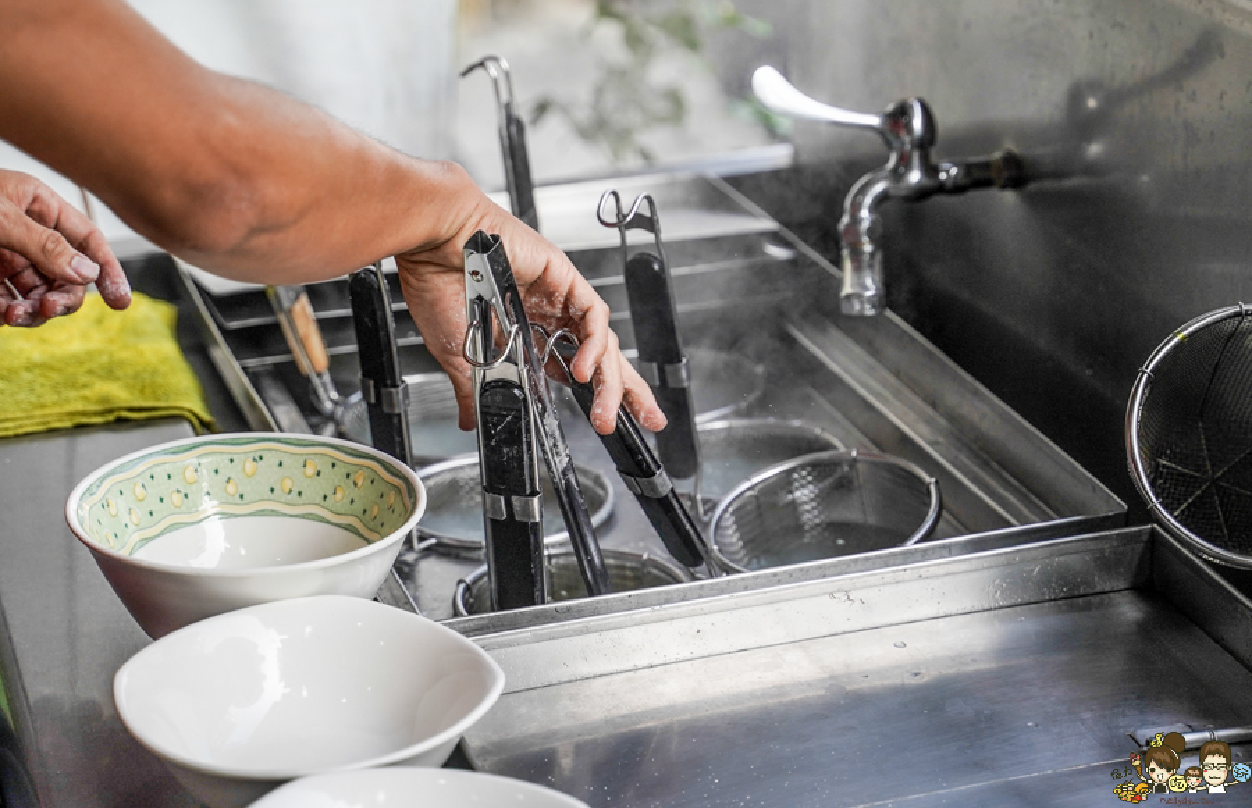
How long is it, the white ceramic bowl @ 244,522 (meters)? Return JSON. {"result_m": 0.177}
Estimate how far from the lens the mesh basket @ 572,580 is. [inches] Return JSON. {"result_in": 44.4}
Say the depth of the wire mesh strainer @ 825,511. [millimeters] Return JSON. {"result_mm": 1197}
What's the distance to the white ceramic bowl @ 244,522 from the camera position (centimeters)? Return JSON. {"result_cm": 94.1}
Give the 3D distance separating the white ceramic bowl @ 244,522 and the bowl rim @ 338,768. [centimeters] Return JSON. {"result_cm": 20.7}
